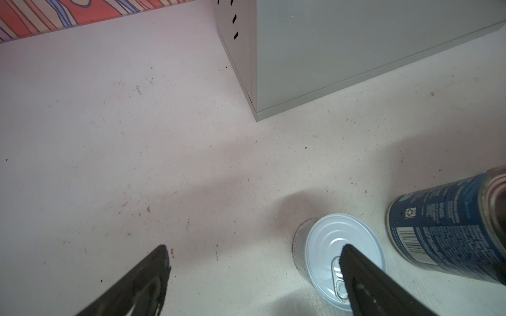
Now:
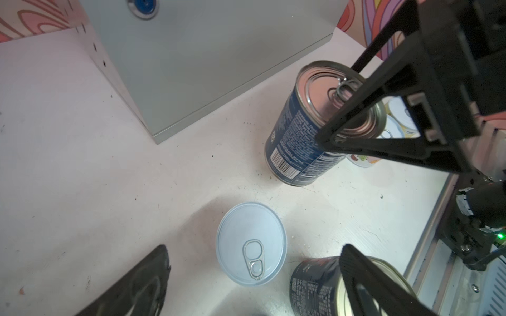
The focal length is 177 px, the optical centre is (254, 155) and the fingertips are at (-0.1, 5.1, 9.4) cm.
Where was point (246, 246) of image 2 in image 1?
[336, 261]
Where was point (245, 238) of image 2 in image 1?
[336, 253]
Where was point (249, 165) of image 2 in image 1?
[344, 170]
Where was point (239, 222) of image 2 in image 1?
[332, 233]
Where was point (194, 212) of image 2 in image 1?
[278, 198]
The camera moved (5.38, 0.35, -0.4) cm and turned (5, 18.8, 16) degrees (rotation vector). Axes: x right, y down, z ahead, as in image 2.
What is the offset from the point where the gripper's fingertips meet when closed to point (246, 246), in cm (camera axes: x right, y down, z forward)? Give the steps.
In image 1: (336, 261)
Lens distortion: small
Without the rotation = (336, 261) rotated by (-5, -18.8, -16) degrees = (301, 251)
Parallax in x = 301 - 246 = 55 px
Pixels from centre = 301 - 254 = 47 px
Depth = (focal length * move right - pixels from centre * move ahead) / parallax = (177 * 5.38 - 47 * (-0.4)) / 55 = (952.26 - (-18.8)) / 55 = 971.06 / 55 = 17.7 cm
Right of the camera: about -0.8 cm
Down from the camera: about 8.5 cm
From the fingertips = (right, down, depth) - fingertips = (-0.8, 8.5, 17.7) - (-0.1, 5.1, 9.4) = (-0.7, 3.4, 8.3) cm
If I closed now, would that point be between the fingertips? no
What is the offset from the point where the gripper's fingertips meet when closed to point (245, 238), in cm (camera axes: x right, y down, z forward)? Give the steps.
In image 1: (336, 253)
Lens distortion: small
Without the rotation = (336, 253) rotated by (-5, -18.8, -16) degrees = (299, 244)
Parallax in x = 299 - 245 = 54 px
Pixels from centre = 299 - 254 = 45 px
Depth = (focal length * move right - pixels from centre * move ahead) / parallax = (177 * 5.38 - 45 * (-0.4)) / 54 = (952.26 - (-18)) / 54 = 970.26 / 54 = 18.0 cm
Right of the camera: about -0.9 cm
Down from the camera: about 8.0 cm
From the fingertips = (right, down, depth) - fingertips = (-0.9, 8.0, 18.0) - (-0.1, 5.1, 9.4) = (-0.8, 2.9, 8.6) cm
If I closed now, would that point be between the fingertips? no
